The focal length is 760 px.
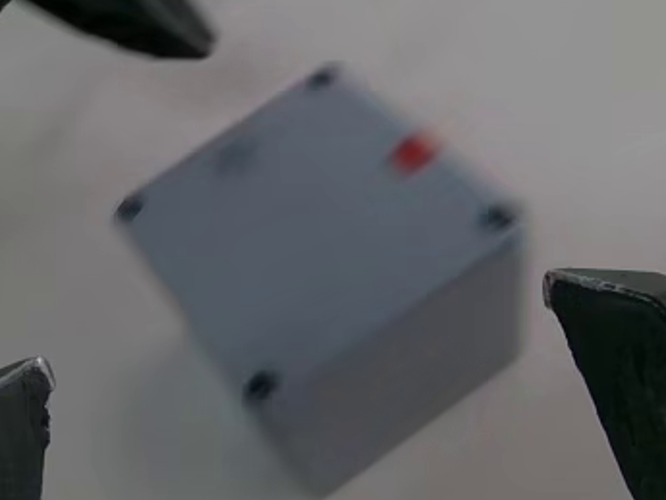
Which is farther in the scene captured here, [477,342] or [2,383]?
[477,342]

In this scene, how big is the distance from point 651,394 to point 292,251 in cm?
10.0

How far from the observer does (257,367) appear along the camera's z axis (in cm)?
15.5

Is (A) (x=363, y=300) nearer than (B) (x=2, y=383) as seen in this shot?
No

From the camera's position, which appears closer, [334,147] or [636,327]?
[636,327]

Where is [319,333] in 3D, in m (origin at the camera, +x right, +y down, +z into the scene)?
(-0.003, 0.017, 0.158)

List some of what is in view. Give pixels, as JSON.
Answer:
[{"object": "lid", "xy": [319, 222]}]

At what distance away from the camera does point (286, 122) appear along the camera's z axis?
0.200 m

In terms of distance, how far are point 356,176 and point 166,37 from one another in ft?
0.268

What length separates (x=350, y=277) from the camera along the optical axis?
165 millimetres

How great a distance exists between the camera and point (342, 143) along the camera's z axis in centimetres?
19.2

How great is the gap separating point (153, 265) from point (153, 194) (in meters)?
0.023

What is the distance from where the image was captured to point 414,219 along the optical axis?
0.567 ft

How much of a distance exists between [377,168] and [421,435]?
0.237 ft

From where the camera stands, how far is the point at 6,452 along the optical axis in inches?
3.27

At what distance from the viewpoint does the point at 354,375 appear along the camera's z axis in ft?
0.541

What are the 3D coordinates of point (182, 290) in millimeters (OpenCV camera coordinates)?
(-35, 9, 170)

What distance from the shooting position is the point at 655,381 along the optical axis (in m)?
0.082
